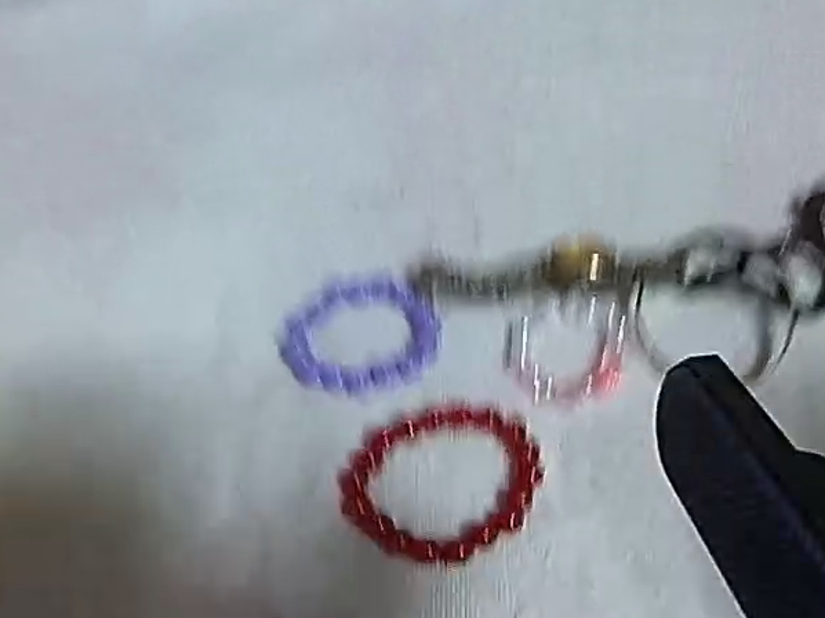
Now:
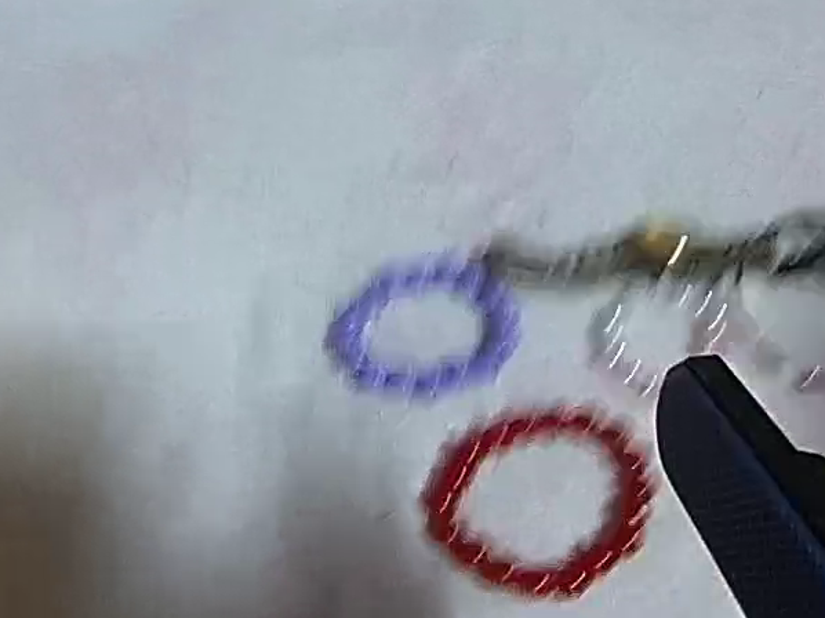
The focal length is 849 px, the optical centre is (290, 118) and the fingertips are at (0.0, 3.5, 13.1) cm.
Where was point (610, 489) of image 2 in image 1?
[504, 474]
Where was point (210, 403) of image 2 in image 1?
[178, 406]
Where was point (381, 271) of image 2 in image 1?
[327, 285]
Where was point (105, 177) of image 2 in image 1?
[104, 203]
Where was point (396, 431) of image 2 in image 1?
[328, 425]
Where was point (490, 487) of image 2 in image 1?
[399, 471]
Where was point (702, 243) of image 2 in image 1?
[616, 260]
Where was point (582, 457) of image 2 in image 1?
[482, 447]
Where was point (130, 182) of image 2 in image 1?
[125, 208]
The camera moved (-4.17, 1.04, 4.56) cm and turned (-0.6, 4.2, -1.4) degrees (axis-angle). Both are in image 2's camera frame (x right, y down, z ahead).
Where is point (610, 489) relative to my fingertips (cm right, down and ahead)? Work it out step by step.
In image 1: (504, 474)
Lens distortion: too large to triangulate
Estimated depth ≈ 21.1 cm
Right of the camera ≈ 9.0 cm
Down from the camera ≈ 10.4 cm
Offset = (right, down, depth) - fingertips = (9.0, 10.4, 21.1) - (0.0, 3.5, 13.1) = (9.0, 6.9, 8.0) cm
Between the fingers? no
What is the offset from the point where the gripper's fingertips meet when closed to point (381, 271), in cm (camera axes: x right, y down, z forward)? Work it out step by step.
In image 1: (327, 285)
Lens distortion: small
Without the rotation = (327, 285) rotated by (0.6, -4.2, 1.4) degrees = (261, 276)
Parallax in x = 261 - 381 = -120 px
Pixels from centre = 261 - 290 = -29 px
Depth = (focal length × move right - pixels from centre × move ahead) / parallax = (849 × (-4.17) - (-29) × 4.56) / (-120) = (-3540.33 - (-132.24)) / (-120) = -3408.09 / (-120) = 28.4 cm
Right of the camera = (x - centre x) × depth / focal length = (381 - 290) × 28.4 / 849 = 3.0 cm
Down from the camera = (y - centre y) × depth / focal length = (271 - 118) × 28.4 / 849 = 5.1 cm
Offset = (right, down, depth) - fingertips = (3.0, 5.1, 28.4) - (0.0, 3.5, 13.1) = (3.0, 1.6, 15.3) cm
Between the fingers? no
